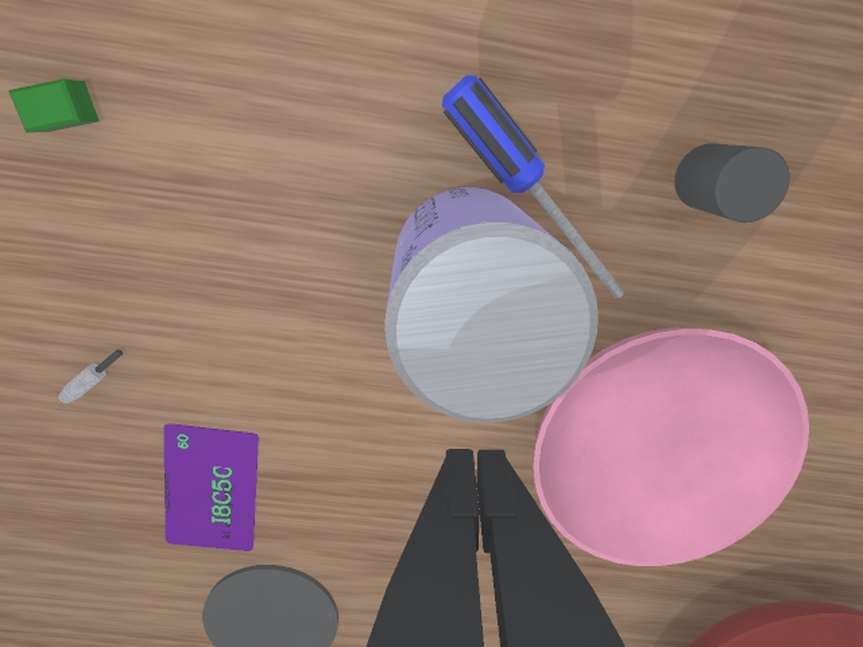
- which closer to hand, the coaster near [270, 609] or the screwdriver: the screwdriver
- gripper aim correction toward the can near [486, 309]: right by 6 millimeters, up by 23 millimeters
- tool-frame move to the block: left by 178 millimeters, up by 85 millimeters, forward by 141 millimeters
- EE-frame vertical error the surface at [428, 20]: up by 120 millimeters
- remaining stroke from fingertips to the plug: 143 millimeters
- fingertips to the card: left by 146 millimeters, down by 130 millimeters, forward by 150 millimeters
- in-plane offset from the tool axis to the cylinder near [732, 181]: right by 118 millimeters, up by 55 millimeters
